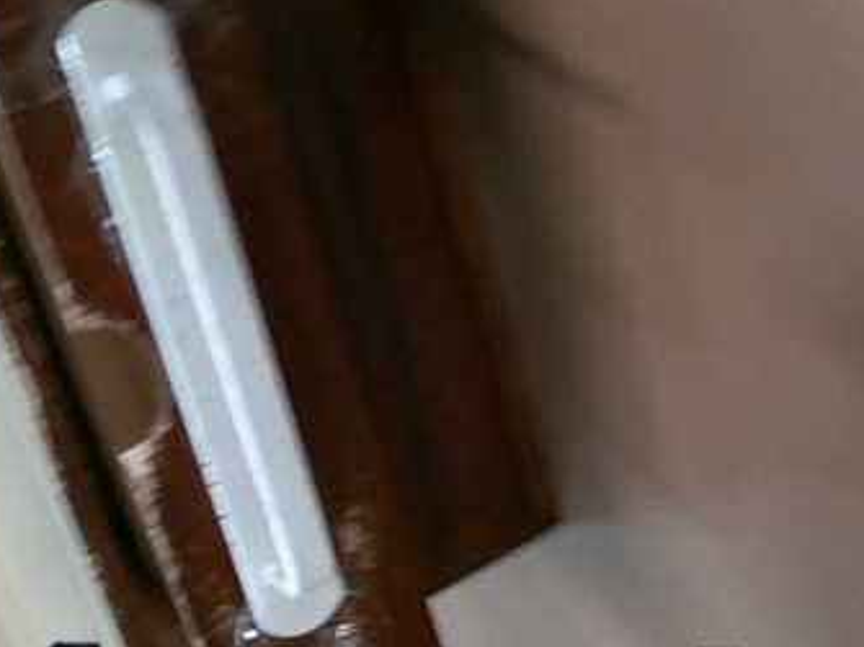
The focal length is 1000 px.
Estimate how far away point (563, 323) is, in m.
0.453
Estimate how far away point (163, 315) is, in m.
0.304
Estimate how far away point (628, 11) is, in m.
0.338
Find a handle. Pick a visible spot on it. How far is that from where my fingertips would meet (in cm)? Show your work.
Where the fingertips would meet: pixel (392, 612), depth: about 16.3 cm
Handle: pixel (205, 331), depth: about 30.8 cm
Forward = object depth - fingertip depth = 30.8 - 16.3 = 14.5 cm
Right of the fingertips: about -6.8 cm
Down from the fingertips: about -4.0 cm
Straight-line distance = sqrt(forward^2 + right^2 + down^2) = sqrt(14.5^2 + (-6.8)^2 + (-4.0)^2) = 16.5 cm
